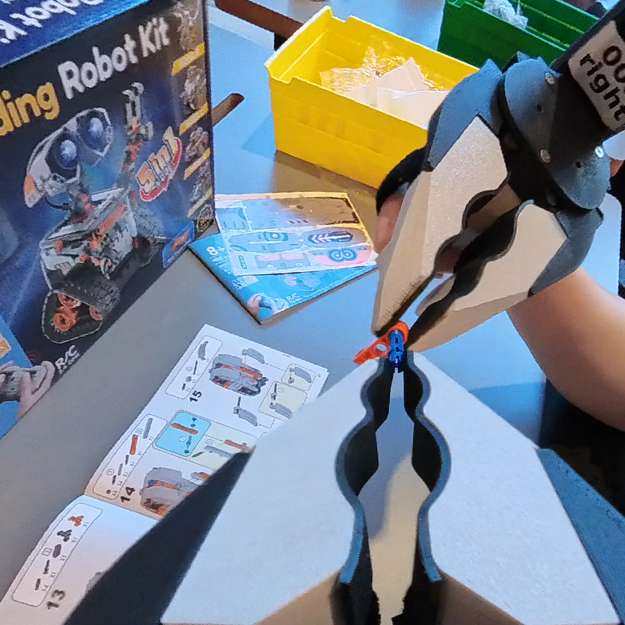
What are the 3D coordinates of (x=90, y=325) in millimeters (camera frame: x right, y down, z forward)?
(-180, 18, 444)

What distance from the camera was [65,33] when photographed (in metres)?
0.33

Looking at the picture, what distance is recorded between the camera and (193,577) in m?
0.07

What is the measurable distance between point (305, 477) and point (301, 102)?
1.970 ft

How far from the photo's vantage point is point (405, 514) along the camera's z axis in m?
0.37

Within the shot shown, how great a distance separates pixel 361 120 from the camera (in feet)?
1.99

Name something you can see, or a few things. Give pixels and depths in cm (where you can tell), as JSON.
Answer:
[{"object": "small blue pin", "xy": [396, 351]}, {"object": "blue robot kit box", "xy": [13, 181], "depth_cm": 32.8}, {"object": "leaflet", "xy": [288, 248], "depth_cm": 56.7}, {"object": "open instruction booklet", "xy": [178, 450], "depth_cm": 39.0}]

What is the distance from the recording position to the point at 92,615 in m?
0.07

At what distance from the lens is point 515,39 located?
0.78 m

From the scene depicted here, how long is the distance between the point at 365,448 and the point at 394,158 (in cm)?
57.4

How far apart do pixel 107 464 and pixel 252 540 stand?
344 millimetres

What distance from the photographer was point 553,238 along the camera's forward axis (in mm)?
200

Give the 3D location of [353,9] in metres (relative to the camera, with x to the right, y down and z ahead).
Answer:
(0.090, -0.536, 0.986)

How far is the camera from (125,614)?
2.56 inches
